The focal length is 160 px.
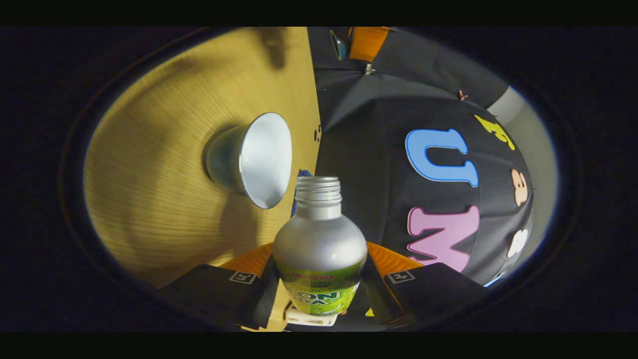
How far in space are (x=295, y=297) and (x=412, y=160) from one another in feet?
1.785

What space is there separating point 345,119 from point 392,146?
229mm

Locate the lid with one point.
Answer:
[366, 42]

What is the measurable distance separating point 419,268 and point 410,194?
0.456 m

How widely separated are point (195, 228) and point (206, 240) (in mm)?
19

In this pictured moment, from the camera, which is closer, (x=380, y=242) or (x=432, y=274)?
(x=432, y=274)

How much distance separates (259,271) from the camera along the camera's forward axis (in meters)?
0.078

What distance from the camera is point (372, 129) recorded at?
553mm

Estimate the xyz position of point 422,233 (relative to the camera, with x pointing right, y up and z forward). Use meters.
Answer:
(0.328, -0.178, 0.402)

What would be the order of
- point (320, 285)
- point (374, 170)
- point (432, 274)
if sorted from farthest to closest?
point (374, 170)
point (320, 285)
point (432, 274)

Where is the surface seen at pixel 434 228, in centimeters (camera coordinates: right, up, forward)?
(37.2, -16.4, 39.2)

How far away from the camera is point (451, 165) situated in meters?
0.424

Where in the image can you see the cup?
(254, 158)

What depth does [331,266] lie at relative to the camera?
81 millimetres

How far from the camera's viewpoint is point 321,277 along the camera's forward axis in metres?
0.081

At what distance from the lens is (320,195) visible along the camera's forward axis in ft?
0.307

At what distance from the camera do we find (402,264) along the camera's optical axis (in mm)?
81

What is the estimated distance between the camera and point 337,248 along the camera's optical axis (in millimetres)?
85

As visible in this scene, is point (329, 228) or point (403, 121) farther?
point (403, 121)

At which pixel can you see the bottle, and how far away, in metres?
(319, 234), 0.088 metres
